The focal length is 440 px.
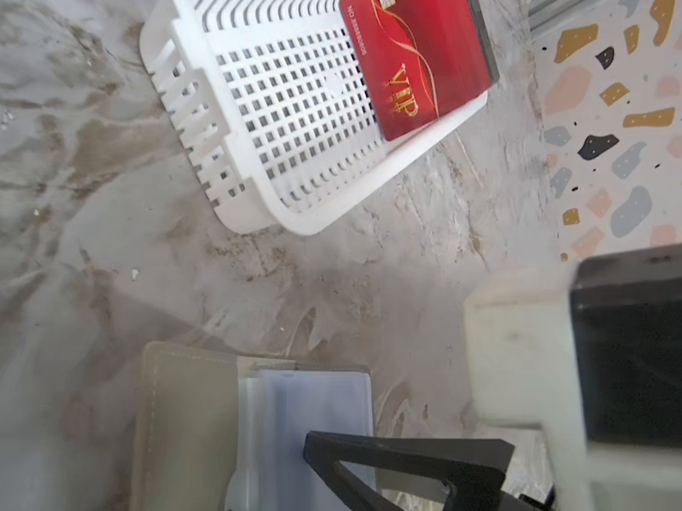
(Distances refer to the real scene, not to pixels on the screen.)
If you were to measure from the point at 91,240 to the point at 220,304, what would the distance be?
0.181ft

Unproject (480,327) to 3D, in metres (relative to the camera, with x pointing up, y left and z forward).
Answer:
(-0.013, -0.025, 0.088)

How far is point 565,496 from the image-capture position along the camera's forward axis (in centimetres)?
8.5

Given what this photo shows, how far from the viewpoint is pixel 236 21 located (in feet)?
0.699

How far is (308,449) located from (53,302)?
11.4 cm

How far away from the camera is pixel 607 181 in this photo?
67.3 cm

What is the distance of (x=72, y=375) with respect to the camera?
12.0 centimetres

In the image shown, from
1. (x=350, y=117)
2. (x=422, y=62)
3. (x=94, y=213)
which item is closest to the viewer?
(x=94, y=213)

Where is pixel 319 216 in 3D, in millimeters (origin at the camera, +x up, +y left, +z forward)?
(13, 9, 169)

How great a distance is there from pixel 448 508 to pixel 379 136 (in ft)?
0.692

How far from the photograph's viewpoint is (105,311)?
0.435 ft

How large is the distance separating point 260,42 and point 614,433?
20.7 centimetres

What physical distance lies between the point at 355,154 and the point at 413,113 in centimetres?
5.2

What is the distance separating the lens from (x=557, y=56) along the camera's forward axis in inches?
29.05

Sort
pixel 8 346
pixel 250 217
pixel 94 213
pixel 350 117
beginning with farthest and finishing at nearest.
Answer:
pixel 350 117 > pixel 250 217 > pixel 94 213 > pixel 8 346

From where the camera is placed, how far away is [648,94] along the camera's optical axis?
665 mm

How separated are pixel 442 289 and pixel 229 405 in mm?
212

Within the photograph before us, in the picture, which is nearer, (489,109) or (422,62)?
(422,62)

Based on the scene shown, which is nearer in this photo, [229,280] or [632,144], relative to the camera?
[229,280]

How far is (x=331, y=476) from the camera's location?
6.85 inches

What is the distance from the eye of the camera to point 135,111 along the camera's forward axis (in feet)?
0.521

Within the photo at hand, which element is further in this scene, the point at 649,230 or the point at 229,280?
the point at 649,230

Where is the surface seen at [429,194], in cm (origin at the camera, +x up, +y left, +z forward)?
(4.0, -6.2, 35.1)
